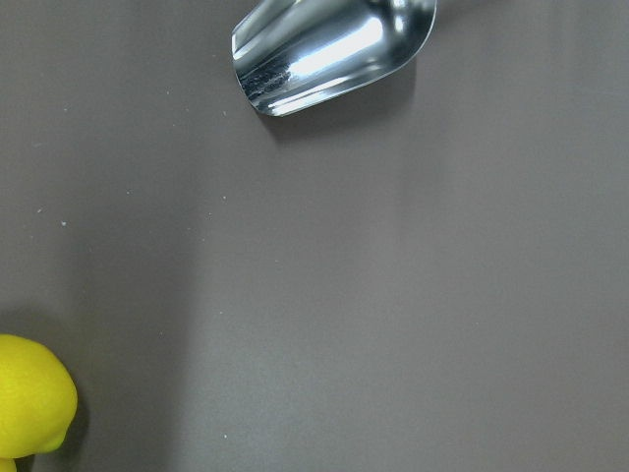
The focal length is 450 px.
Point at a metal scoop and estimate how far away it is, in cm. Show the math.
Pixel: (302, 53)
Opposite edges: (233, 58), (412, 58)
Size in pixels = 412 - 233 = 179 px
Real size ≈ 12.6 cm
Depth = focal length * real size / size in pixels = 450 * 12.6 / 179 = 31.7 cm
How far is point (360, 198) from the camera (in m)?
0.346
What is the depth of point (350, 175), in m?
0.345
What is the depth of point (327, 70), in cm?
31.9
